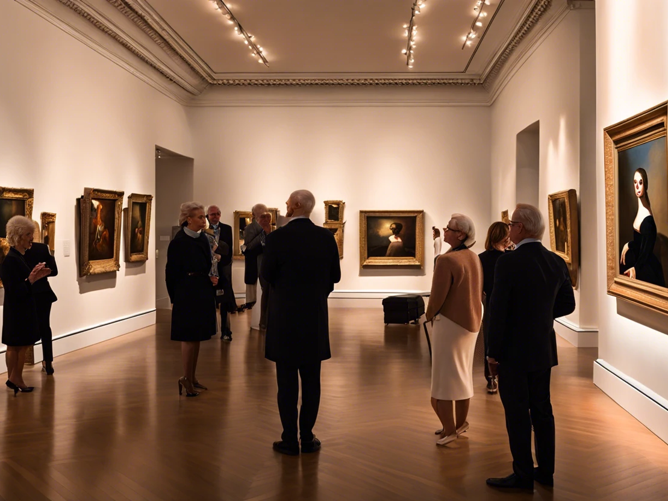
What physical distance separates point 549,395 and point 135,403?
502 centimetres

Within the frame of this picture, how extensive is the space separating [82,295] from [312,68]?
902 centimetres

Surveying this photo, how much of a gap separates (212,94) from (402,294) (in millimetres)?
8480

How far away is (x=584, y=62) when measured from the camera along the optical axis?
11.0m

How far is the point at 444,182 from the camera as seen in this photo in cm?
1920

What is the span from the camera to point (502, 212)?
17339mm

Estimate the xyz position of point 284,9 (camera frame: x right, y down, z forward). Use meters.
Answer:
(-1.00, -4.85, 13.11)

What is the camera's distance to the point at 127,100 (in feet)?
46.8

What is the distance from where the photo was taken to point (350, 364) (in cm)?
1027

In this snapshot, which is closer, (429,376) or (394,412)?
(394,412)

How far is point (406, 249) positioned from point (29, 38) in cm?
1169

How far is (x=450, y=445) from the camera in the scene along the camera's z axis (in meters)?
6.22

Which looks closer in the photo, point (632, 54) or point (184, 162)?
point (632, 54)

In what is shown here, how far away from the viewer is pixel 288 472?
18.1 ft

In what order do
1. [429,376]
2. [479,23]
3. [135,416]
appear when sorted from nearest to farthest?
[135,416], [429,376], [479,23]

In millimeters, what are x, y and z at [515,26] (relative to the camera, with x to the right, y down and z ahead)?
(3875, -4782, 13817)

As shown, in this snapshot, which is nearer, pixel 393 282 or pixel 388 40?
pixel 388 40

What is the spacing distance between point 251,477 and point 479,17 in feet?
36.7

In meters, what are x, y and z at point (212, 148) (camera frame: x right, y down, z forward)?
(-3.63, -3.05, 19.45)

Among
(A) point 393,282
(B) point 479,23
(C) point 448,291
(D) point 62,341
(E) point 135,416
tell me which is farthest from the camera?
(A) point 393,282

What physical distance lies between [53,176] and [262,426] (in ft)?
21.8

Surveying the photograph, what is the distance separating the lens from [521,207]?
5021mm

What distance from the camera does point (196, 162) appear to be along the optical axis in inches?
765
